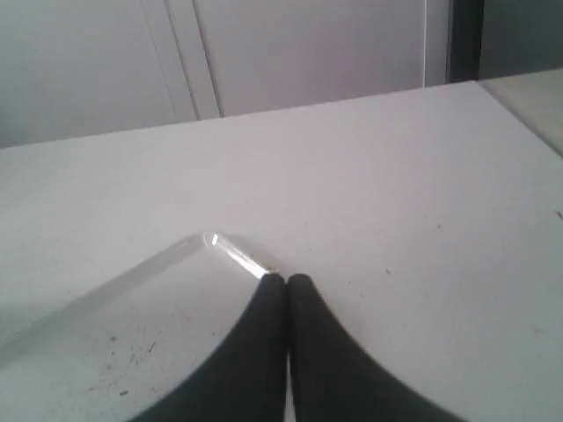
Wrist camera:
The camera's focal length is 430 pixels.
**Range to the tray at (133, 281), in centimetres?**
40.3

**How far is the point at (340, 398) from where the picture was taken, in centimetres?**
6.4

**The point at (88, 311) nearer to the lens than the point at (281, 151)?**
Yes

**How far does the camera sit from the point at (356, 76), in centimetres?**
100.4

